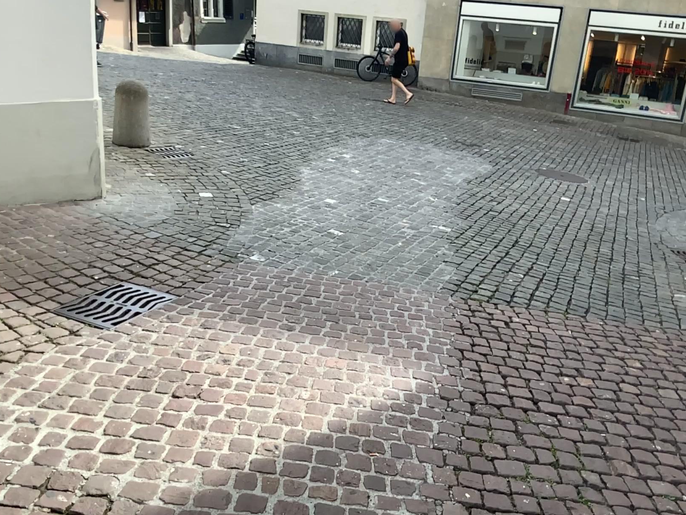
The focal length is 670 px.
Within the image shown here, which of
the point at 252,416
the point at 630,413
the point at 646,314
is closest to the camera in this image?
the point at 252,416

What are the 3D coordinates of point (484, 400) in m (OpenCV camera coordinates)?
(0.62, 0.63, 2.97)

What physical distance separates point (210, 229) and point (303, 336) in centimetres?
176

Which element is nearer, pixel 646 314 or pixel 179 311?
pixel 179 311

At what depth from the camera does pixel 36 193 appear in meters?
4.85

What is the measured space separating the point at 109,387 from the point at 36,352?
1.49 feet

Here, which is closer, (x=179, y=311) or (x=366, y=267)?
(x=179, y=311)

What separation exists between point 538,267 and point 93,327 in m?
3.11

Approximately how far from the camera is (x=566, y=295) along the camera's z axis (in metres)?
4.46

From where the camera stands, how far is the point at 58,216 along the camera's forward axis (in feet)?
15.1

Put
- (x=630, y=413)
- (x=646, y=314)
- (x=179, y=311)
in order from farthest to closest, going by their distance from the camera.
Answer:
(x=646, y=314)
(x=179, y=311)
(x=630, y=413)

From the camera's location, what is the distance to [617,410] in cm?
304

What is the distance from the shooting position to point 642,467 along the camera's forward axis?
2.61 metres

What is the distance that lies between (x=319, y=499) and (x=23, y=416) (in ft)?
3.66

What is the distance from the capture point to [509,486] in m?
2.39

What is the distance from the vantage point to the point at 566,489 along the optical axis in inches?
94.9

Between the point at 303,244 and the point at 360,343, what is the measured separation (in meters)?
1.54

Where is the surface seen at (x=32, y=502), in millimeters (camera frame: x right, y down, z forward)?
(-917, 724, 2003)

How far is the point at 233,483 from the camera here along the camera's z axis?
2202 millimetres

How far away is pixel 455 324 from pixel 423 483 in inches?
60.1

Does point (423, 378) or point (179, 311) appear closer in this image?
point (423, 378)

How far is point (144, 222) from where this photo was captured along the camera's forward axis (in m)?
4.75

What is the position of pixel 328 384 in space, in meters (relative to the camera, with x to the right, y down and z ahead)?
(-0.06, 0.55, 2.93)
